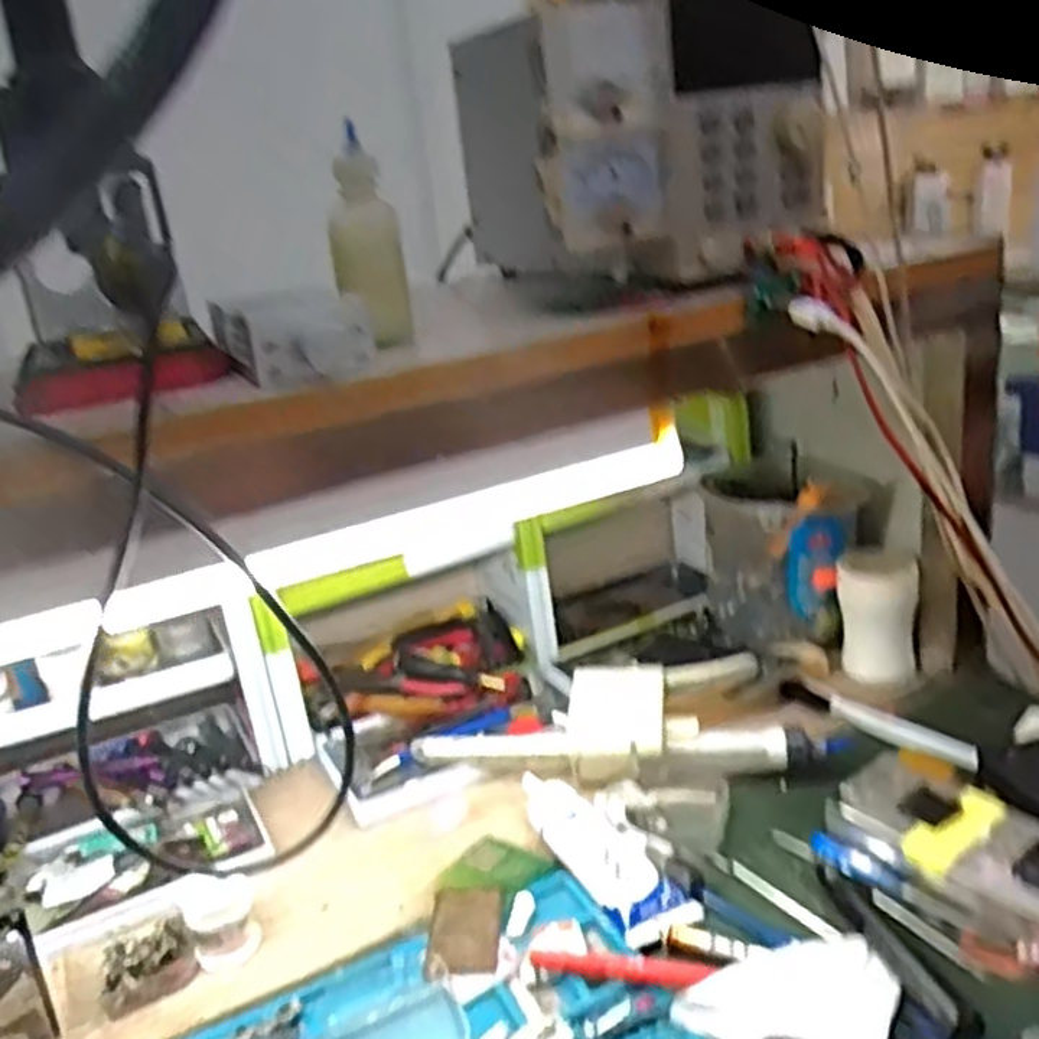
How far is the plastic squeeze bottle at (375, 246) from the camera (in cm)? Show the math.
Opposite edges: (346, 116), (381, 348)
True size ≈ 11.6 cm
Size in pixels = √((381 - 346)² + (348 - 116)²) = 235 px
Focal length ≈ 990 px
Distance from the camera = focal length × true size / size in pixels = 990 × 11.6 / 235 = 48.9 cm
